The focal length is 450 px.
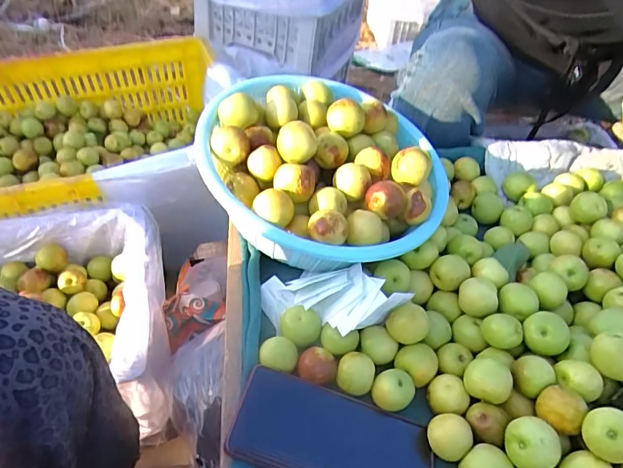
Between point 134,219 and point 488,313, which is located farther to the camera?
point 134,219

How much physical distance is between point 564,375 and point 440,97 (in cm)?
37.3

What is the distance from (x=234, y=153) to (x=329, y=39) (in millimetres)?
670

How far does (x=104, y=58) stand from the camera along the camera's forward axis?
2.740 ft

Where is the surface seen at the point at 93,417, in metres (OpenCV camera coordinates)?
(-0.175, 0.146, 0.361)

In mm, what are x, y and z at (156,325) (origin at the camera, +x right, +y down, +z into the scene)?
(-212, 125, 617)

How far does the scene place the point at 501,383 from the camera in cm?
37.2

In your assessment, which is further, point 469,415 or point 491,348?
point 491,348

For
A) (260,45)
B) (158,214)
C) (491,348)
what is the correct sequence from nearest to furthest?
(491,348) < (158,214) < (260,45)

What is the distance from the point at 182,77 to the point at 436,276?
0.804 m

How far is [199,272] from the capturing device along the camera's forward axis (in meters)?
0.725

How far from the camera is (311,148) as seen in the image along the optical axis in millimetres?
437

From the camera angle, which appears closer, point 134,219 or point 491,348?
point 491,348

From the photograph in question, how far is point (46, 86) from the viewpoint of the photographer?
2.849ft

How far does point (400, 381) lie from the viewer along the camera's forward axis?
385 mm

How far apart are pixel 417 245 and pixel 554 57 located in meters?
0.575

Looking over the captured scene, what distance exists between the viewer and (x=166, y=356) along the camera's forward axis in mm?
632

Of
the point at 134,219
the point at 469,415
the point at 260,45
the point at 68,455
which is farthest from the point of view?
the point at 260,45

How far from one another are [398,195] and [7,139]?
0.764 metres

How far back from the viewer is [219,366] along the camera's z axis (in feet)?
1.735

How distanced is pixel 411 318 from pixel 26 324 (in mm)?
299

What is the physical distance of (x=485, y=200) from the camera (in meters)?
0.567

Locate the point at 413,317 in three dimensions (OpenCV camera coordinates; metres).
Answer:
(0.092, 0.075, 0.406)
